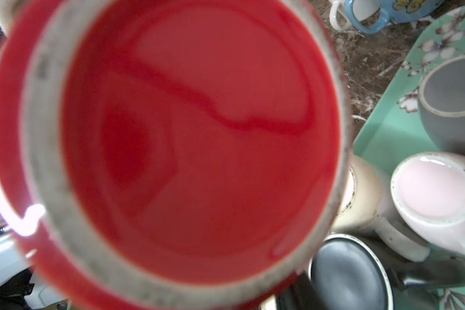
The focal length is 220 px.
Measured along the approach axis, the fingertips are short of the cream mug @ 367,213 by 3.8 inches.
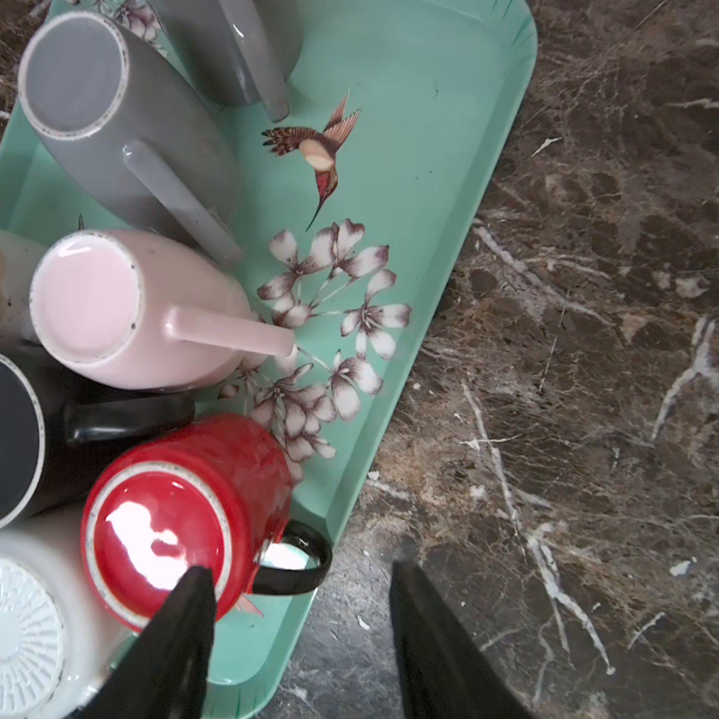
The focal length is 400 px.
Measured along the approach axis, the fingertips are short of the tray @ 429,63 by 9.2 inches.
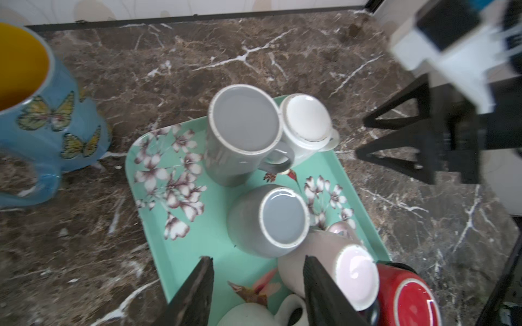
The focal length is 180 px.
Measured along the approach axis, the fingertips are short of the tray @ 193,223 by 4.6 inches.
